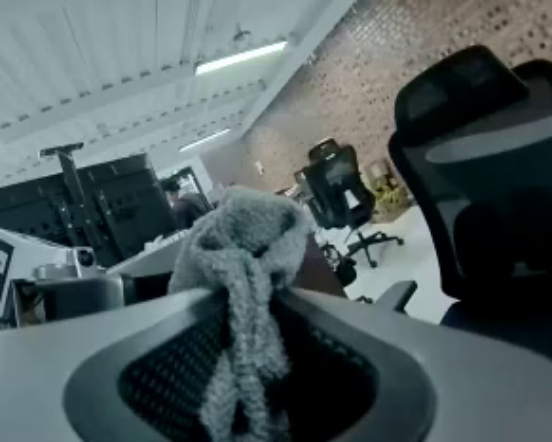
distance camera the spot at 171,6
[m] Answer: 1.896 m
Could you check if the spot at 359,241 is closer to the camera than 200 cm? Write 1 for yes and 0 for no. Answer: 0
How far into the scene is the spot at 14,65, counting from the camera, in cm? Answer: 156.8 cm
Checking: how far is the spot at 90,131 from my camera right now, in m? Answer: 3.406 m
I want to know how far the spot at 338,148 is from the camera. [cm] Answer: 248.1 cm
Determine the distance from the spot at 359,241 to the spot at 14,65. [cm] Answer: 355.9 cm
